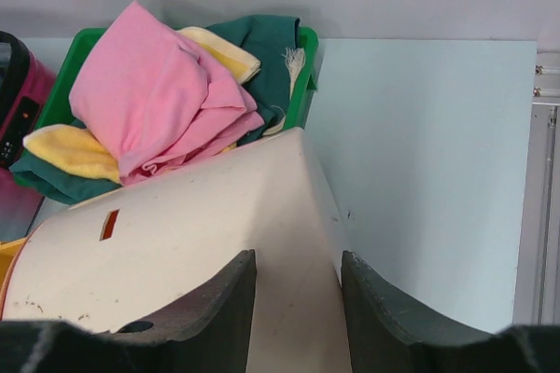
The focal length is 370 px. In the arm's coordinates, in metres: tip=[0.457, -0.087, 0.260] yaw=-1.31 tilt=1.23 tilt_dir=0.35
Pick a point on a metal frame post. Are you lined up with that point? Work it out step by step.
Metal frame post: pixel (549, 178)
Where the gripper would land if it went straight down: (298, 259)
Error right in the picture ≈ 0.209 m
Error up in the picture ≈ 0.132 m
Picture right, in the arm's axes = (cos(yaw), sin(yaw)) = (cos(-1.31), sin(-1.31)) = (0.258, -0.966)
Picture up, in the arm's axes = (-sin(yaw), cos(yaw)) = (0.966, 0.258)
Move = error right × picture right + error up × picture up = 0.209 × (0.258, -0.966) + 0.132 × (0.966, 0.258) = (0.181, -0.168) m
Target = tip + move = (0.457, -0.087) + (0.181, -0.168) = (0.638, -0.255) m
Distance to move = √(0.181² + (-0.168)²) = 0.247 m
Lined up (within 0.02 m)? 0.247 ≥ 0.02, so no
